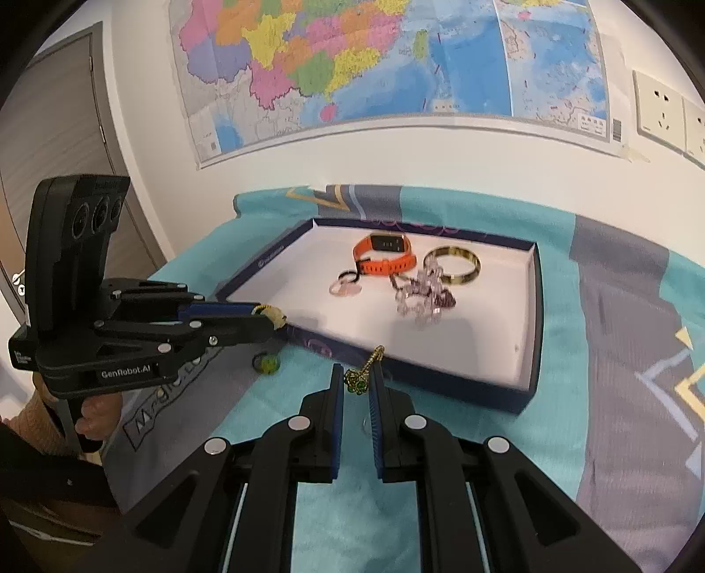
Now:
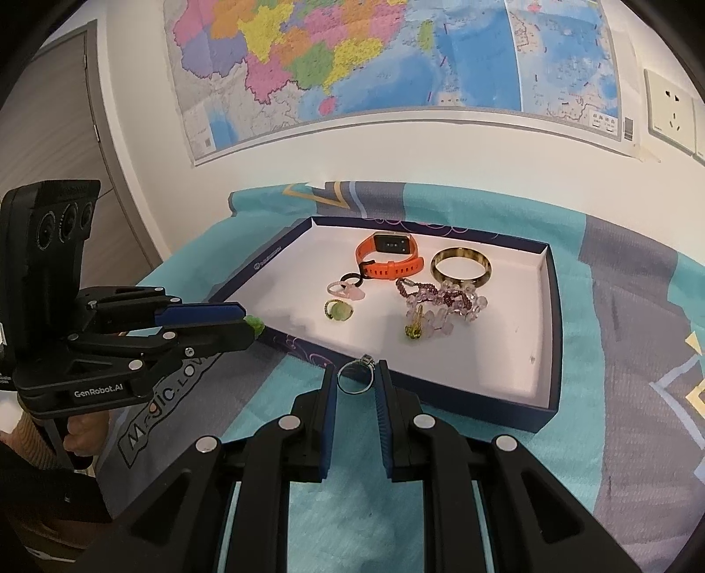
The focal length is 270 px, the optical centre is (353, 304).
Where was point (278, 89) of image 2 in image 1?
[282, 96]
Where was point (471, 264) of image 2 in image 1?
[461, 261]
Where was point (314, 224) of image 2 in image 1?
[315, 224]
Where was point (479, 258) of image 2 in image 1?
[469, 256]
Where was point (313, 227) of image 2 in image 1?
[314, 228]
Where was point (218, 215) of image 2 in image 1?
[223, 216]
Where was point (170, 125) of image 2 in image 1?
[176, 128]
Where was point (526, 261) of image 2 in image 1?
[515, 259]
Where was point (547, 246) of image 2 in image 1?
[534, 244]
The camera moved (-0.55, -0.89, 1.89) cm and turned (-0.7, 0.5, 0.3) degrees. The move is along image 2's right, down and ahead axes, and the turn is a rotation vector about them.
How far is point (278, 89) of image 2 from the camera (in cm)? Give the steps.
Same point in image 1: (282, 96)
Lens distortion: too large to triangulate
Depth ≈ 34.2 cm
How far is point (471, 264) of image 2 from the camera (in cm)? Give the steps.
Same point in image 1: (461, 261)
Lens distortion: too large to triangulate
Depth ≈ 26.0 cm
